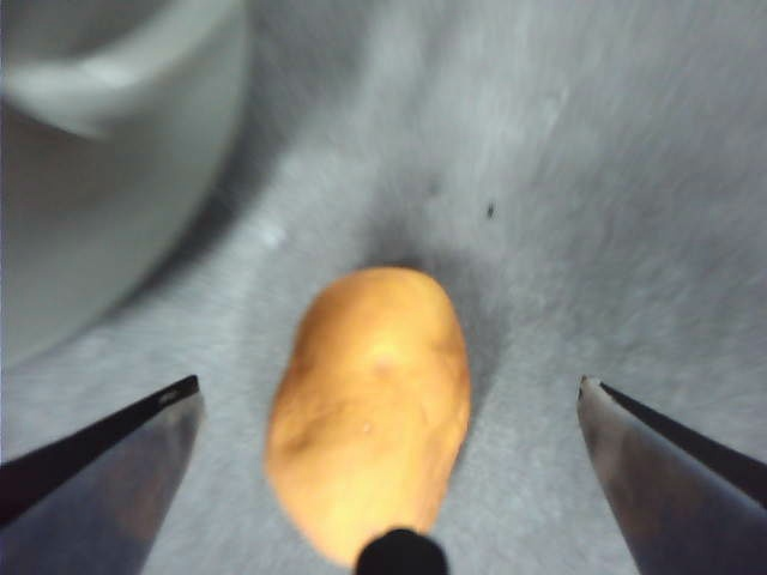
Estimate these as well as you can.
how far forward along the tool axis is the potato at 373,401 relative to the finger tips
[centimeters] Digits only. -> 0.7
